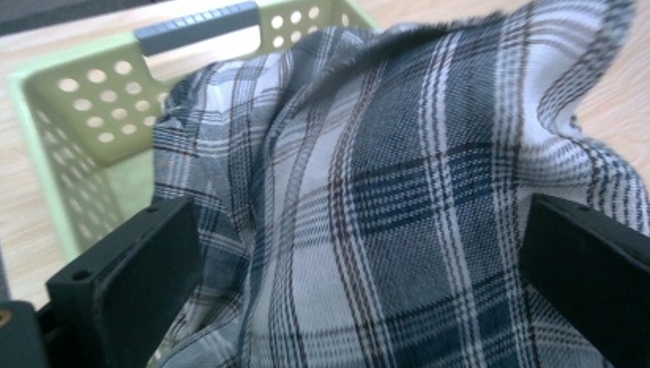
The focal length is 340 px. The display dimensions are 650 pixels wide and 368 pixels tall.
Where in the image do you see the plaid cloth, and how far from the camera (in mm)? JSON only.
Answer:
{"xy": [403, 202], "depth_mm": 87}

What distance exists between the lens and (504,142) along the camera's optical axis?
80 mm

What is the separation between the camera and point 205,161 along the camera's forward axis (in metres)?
0.164

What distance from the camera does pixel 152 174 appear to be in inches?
9.63

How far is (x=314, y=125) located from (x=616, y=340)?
96 mm

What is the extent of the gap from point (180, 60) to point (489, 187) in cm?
29.8

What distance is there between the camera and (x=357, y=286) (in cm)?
9.1

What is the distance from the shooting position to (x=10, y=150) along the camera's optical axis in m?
0.243

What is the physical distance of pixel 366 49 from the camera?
0.109m

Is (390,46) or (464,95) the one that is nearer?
(464,95)

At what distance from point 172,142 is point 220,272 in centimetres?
6.7

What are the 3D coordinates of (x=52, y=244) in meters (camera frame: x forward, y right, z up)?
(0.220, -0.176, -0.039)

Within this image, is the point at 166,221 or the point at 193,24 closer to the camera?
the point at 166,221

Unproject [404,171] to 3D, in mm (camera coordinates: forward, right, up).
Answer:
(88, 20, 3)

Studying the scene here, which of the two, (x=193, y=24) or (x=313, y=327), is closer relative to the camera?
(x=313, y=327)

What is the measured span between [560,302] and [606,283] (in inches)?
0.48

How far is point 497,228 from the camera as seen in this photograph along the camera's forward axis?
0.271ft

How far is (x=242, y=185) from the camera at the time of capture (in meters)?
0.167
